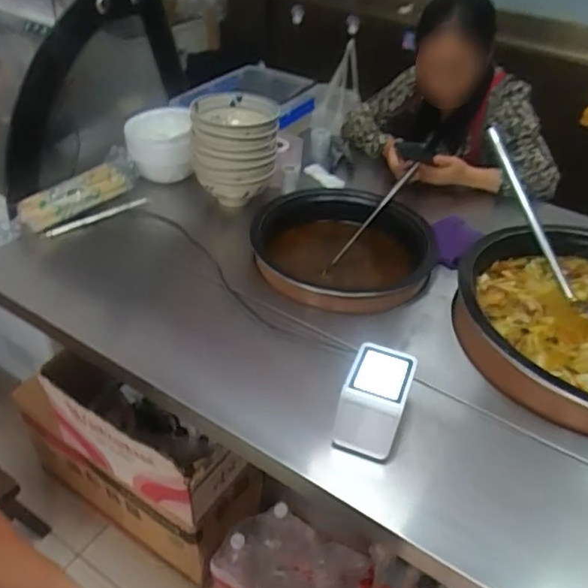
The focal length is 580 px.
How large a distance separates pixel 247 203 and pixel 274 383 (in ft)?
1.688

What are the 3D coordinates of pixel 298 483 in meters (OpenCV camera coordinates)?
(0.006, 0.260, 0.790)

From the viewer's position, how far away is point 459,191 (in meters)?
1.337

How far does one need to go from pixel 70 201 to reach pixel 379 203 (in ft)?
2.078

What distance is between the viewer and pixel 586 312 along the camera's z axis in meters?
1.056

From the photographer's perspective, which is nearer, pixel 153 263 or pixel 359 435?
pixel 359 435

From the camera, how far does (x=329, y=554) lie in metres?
1.334

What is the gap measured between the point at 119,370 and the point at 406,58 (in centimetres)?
140.9

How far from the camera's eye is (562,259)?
1157mm

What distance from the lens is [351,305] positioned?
102.9cm

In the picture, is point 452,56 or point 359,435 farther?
point 452,56

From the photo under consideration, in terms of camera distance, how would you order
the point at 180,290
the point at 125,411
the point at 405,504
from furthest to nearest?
the point at 125,411 > the point at 180,290 > the point at 405,504

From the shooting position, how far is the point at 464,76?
1341 millimetres

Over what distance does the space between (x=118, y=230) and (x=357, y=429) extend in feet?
2.141

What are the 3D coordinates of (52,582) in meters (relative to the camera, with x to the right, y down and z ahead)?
(-0.218, 0.259, 0.510)

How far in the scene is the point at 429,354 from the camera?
3.289 feet

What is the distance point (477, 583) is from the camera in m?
0.685

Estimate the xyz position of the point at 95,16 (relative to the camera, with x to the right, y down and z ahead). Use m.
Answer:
(-0.392, -0.547, 1.157)

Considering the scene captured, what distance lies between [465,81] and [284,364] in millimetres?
825

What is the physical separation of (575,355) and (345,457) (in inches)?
17.36

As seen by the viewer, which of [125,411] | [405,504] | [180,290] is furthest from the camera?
[125,411]

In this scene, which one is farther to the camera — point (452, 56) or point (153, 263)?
point (452, 56)

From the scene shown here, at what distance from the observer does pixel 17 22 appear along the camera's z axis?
4.907ft
